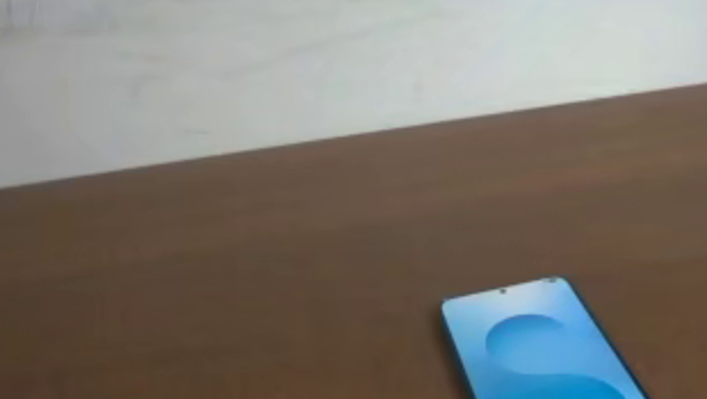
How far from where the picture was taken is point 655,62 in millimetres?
640

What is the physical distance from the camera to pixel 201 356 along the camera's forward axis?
1.330ft

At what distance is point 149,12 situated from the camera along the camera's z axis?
1.911 ft

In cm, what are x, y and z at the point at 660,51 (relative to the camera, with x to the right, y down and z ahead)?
(27.3, -13.2, 63.5)

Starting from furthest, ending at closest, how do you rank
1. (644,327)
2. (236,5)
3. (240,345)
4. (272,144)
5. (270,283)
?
(272,144) > (236,5) > (270,283) > (240,345) > (644,327)

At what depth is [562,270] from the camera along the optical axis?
0.43 metres

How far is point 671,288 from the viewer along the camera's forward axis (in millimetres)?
398

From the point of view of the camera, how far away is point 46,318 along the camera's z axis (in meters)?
0.46

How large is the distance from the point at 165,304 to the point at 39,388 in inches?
3.25

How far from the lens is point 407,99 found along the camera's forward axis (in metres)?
0.63

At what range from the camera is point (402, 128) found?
25.25 inches

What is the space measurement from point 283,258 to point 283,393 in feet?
0.41

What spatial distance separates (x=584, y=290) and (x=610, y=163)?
0.17m

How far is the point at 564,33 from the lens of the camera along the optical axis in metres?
0.62

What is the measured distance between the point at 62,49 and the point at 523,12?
362mm

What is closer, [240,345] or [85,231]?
[240,345]

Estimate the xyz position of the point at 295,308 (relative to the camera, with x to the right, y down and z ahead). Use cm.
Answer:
(-3.2, 6.3, 43.2)

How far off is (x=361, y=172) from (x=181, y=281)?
170 millimetres

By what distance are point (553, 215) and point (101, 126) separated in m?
0.37

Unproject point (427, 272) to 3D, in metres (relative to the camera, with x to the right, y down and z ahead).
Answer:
(0.046, 0.044, 0.446)

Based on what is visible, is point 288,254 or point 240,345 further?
point 288,254

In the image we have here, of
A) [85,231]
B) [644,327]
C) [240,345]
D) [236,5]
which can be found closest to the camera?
[644,327]

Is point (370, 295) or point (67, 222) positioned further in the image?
point (67, 222)
